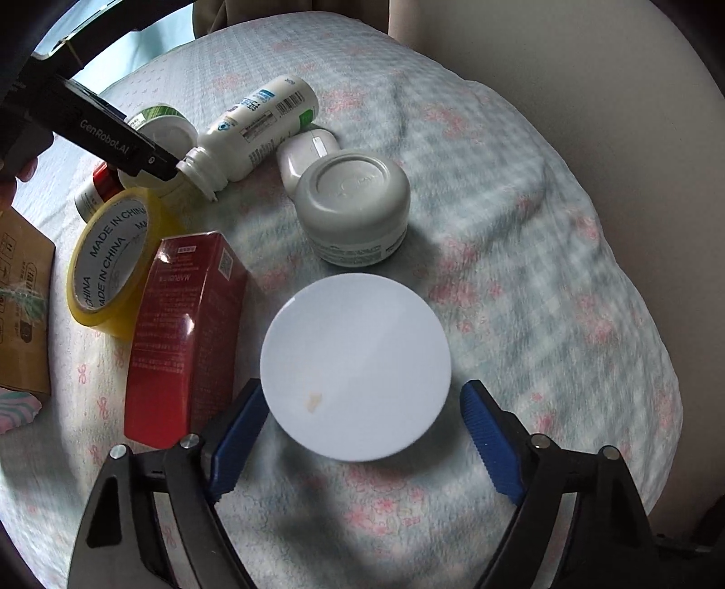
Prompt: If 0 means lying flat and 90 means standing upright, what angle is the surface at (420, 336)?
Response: 5 degrees

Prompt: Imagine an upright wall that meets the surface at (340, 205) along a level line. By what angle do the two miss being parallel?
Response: 84 degrees

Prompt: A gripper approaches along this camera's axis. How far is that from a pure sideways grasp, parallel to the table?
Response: 69 degrees

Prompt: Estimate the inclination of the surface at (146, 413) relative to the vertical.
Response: 88 degrees

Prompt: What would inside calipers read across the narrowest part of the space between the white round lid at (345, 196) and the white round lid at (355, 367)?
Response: 0.020 m

